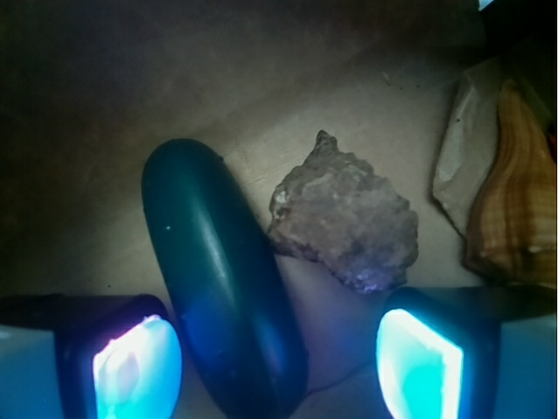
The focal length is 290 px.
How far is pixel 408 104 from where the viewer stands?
88 mm

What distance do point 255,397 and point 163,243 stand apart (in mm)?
41

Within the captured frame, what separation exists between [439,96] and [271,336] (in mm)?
88

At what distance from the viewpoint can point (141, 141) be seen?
80 mm

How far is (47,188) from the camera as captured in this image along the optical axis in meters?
0.08

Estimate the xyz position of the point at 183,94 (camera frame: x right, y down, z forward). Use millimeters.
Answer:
(-22, -33, 78)

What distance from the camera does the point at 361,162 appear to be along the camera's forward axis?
58 mm

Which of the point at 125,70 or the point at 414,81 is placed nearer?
the point at 125,70

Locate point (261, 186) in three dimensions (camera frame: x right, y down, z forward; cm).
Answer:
(-0.1, -0.8, 8.5)

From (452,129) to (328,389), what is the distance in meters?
0.08

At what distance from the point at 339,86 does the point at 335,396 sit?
3.52 inches

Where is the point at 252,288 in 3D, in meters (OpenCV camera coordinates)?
(-0.003, 0.016, 0.063)

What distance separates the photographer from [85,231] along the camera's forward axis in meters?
0.08

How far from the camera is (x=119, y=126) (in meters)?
0.08

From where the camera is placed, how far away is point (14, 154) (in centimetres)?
6.8

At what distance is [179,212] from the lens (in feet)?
0.22

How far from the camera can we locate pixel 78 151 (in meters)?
0.07

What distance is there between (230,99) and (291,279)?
0.05 metres

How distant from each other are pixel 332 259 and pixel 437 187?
4.6 centimetres
